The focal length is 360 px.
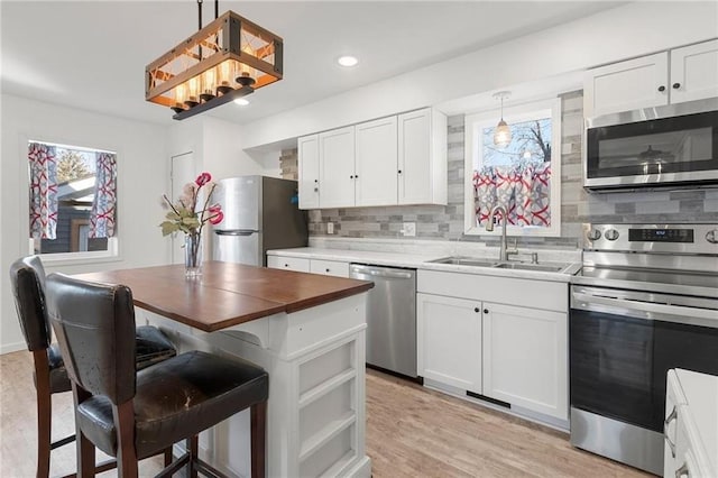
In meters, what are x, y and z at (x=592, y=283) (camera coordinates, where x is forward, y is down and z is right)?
(1.85, 0.23, 1.20)

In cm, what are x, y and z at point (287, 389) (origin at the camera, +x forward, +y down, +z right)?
(132, 55, -26)

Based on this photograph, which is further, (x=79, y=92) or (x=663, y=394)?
(x=79, y=92)

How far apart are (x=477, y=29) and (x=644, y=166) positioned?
4.22 ft

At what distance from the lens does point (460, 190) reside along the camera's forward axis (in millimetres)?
3047

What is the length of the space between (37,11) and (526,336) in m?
3.48

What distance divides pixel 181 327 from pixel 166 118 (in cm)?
345

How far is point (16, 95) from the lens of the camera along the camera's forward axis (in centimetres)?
348

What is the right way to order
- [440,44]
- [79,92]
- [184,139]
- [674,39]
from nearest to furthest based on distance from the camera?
[674,39], [440,44], [79,92], [184,139]

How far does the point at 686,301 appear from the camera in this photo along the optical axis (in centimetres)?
162

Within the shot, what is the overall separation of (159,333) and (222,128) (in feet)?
10.2

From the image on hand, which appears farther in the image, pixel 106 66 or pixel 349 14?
pixel 106 66

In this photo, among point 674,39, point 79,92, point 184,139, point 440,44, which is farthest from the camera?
point 184,139

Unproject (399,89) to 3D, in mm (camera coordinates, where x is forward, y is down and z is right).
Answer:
(2984, -1243, 340)

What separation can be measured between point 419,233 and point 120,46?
269 cm

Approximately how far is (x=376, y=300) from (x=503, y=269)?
39.2 inches

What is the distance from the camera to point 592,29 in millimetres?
2131

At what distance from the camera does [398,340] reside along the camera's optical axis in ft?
8.88

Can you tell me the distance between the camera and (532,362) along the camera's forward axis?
2135mm

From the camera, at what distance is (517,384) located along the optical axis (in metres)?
2.19

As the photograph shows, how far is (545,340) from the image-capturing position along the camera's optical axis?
2076 millimetres

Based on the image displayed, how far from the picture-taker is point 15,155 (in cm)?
349
